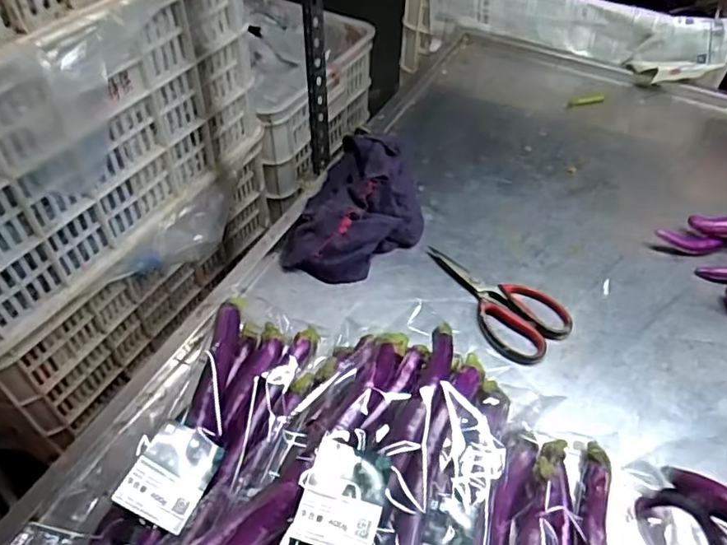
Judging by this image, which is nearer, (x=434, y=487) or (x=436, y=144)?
(x=434, y=487)

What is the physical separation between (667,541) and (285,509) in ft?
1.12

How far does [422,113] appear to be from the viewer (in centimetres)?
95.5

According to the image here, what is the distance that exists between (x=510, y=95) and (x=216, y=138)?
20.42 inches

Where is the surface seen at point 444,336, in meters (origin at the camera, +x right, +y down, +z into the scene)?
(0.079, 0.062, 0.563)

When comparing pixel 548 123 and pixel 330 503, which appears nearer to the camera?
pixel 330 503

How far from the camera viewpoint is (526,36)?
106.9 cm

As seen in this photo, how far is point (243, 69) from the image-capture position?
0.95 meters

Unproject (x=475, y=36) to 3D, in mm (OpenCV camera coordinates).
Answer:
(216, -456, 1113)

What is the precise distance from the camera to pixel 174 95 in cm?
83.6

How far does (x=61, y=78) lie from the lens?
576 millimetres

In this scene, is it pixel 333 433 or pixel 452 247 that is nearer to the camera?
pixel 333 433

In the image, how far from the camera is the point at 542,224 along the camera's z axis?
77.8 cm

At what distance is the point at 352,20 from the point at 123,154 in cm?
75.9

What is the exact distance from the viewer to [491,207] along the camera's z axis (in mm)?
802

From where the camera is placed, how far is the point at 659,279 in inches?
28.23

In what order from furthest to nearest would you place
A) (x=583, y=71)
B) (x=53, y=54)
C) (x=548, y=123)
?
(x=583, y=71) → (x=548, y=123) → (x=53, y=54)

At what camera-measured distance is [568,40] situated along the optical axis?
3.396ft

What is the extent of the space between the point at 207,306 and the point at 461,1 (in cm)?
78.9

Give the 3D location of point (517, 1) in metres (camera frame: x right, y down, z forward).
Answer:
(0.277, -0.488, 1.035)

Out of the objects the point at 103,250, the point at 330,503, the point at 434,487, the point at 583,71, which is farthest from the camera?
the point at 583,71

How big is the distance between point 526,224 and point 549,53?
464 millimetres

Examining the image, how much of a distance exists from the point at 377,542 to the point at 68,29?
61.7cm
